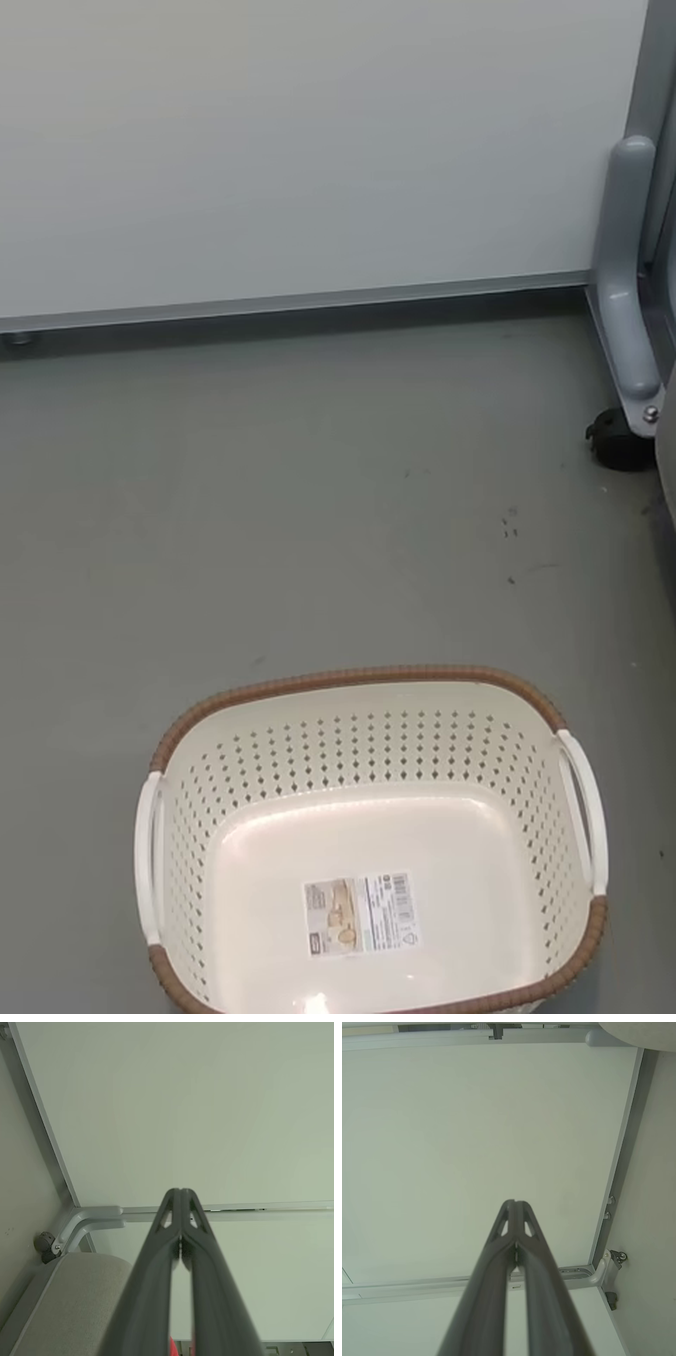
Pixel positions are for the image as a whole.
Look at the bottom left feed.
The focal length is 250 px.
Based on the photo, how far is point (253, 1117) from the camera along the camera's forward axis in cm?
69.6

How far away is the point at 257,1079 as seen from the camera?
0.63 meters

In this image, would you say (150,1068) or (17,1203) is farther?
(17,1203)

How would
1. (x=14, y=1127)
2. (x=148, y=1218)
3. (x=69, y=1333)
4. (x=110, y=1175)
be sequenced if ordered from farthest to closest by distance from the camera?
(x=148, y=1218)
(x=110, y=1175)
(x=14, y=1127)
(x=69, y=1333)

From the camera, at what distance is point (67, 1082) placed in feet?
2.21

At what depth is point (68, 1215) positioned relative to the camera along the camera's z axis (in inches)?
39.42

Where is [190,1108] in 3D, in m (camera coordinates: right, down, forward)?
(0.069, -0.231, 0.694)

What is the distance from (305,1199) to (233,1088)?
1.578 feet

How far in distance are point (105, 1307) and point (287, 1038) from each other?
0.79 metres

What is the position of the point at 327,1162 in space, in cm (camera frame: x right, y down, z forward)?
(51.0, -8.5, 75.9)

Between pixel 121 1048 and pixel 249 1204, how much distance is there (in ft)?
2.12

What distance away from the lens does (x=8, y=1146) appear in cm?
68.6

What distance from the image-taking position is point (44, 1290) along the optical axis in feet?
2.13

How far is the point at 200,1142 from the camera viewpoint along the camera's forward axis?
75.4cm

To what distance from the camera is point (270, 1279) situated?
1.11 metres

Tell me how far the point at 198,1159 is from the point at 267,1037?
37.3cm

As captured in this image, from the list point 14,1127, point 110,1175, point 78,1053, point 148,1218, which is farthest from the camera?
point 148,1218

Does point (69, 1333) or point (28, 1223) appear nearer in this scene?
point (69, 1333)

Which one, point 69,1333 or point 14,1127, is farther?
point 14,1127

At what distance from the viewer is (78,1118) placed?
0.73 metres

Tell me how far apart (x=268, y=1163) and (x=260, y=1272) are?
0.56 m

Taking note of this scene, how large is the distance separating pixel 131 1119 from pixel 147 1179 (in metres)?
0.21

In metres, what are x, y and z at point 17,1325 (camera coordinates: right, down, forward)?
(-0.355, 0.325, 0.587)
